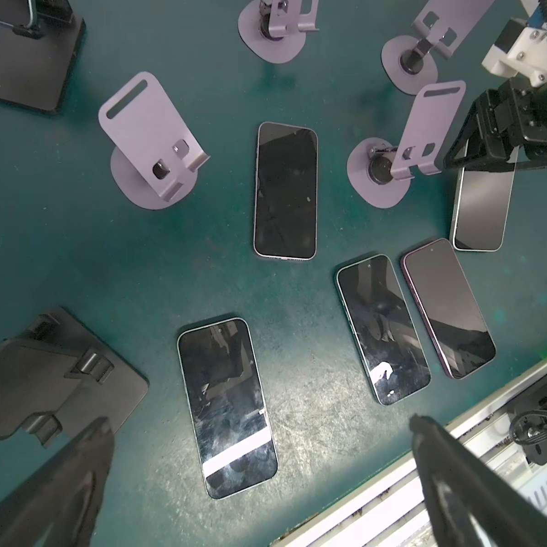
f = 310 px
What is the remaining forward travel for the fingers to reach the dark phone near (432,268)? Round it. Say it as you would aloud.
ten inches
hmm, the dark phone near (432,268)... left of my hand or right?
right
